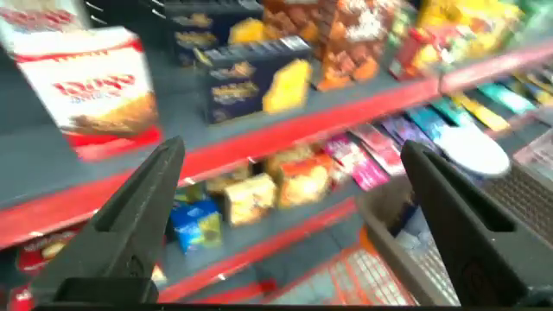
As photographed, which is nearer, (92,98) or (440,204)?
(440,204)

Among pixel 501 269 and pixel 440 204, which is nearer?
pixel 501 269

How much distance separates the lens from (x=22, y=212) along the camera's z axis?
30.9 centimetres

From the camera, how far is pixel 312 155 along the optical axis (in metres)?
0.733

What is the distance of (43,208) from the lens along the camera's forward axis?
12.57 inches

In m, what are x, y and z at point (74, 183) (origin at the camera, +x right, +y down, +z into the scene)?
(-0.228, 0.034, 0.323)

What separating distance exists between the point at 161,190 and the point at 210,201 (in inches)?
22.15

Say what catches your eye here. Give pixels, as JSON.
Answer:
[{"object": "cart", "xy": [346, 281]}]

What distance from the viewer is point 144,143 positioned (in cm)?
37.0

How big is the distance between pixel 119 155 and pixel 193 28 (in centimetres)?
24.1

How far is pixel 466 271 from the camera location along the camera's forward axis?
7.9 centimetres

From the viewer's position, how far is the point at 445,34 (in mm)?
588

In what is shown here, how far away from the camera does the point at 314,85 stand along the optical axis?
0.532m

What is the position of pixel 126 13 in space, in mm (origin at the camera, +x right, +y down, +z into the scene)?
(-250, -241, 478)

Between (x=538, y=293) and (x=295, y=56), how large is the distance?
398mm

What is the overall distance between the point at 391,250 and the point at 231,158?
27.6 centimetres

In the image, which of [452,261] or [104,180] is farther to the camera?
[104,180]

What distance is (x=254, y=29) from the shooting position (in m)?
0.507
